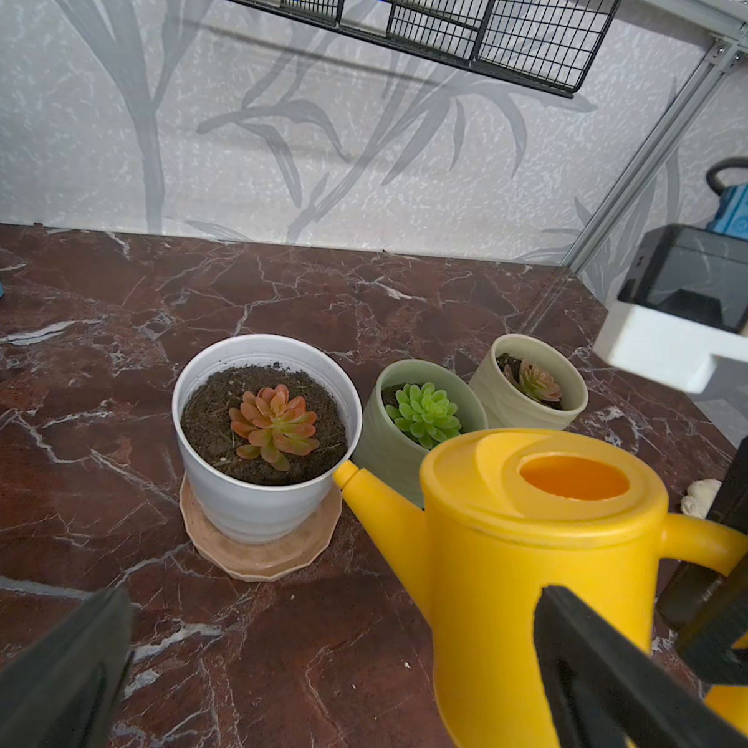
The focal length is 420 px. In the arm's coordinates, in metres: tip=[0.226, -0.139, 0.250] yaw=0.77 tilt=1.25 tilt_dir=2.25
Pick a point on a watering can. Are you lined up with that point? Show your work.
Watering can: at (545, 505)
Going straight down, the gripper lands at: (231, 736)
Gap right in the image ~ 0.090 m
Gap up in the image ~ 0.045 m
Image right, in the arm's axes = (cos(yaw), sin(yaw)) = (cos(0.77), sin(0.77)) = (0.718, 0.696)
Image up, in the arm's axes = (-sin(yaw), cos(yaw)) = (-0.696, 0.718)
Move = gap right * image right + gap up * image up = 0.090 * (0.718, 0.696) + 0.045 * (-0.696, 0.718) = (0.033, 0.095) m
New position = tip + move = (0.226, -0.139) + (0.033, 0.095) = (0.259, -0.044) m
Distance to move = sqrt(0.033**2 + 0.095**2) = 0.101 m
Lined up (within 0.02 m)? 0.101 >= 0.02, so no
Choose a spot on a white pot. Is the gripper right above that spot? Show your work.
White pot: at (254, 512)
Going straight down, the gripper lands at: (231, 736)
Gap right in the image ~ -0.009 m (as if seen from straight overhead; perspective puts the point's pixel right of the landing spot)
Gap up in the image ~ 0.096 m
Image right, in the arm's axes = (cos(yaw), sin(yaw)) = (cos(0.77), sin(0.77)) = (0.718, 0.696)
Image up, in the arm's axes = (-sin(yaw), cos(yaw)) = (-0.696, 0.718)
Move = gap right * image right + gap up * image up = -0.009 * (0.718, 0.696) + 0.096 * (-0.696, 0.718) = (-0.073, 0.063) m
New position = tip + move = (0.226, -0.139) + (-0.073, 0.063) = (0.153, -0.076) m
Distance to move = sqrt((-0.073)**2 + 0.063**2) = 0.096 m
Lined up (within 0.02 m)? 0.096 >= 0.02, so no
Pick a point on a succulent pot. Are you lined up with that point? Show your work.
Succulent pot: at (391, 455)
Going straight down, the gripper lands at: (231, 736)
Gap right in the image ~ 0.099 m
Gap up in the image ~ 0.166 m
Image right, in the arm's axes = (cos(yaw), sin(yaw)) = (cos(0.77), sin(0.77)) = (0.718, 0.696)
Image up, in the arm's axes = (-sin(yaw), cos(yaw)) = (-0.696, 0.718)
Move = gap right * image right + gap up * image up = 0.099 * (0.718, 0.696) + 0.166 * (-0.696, 0.718) = (-0.044, 0.188) m
New position = tip + move = (0.226, -0.139) + (-0.044, 0.188) = (0.182, 0.049) m
Distance to move = sqrt((-0.044)**2 + 0.188**2) = 0.193 m
Lined up (within 0.02 m)? 0.193 >= 0.02, so no
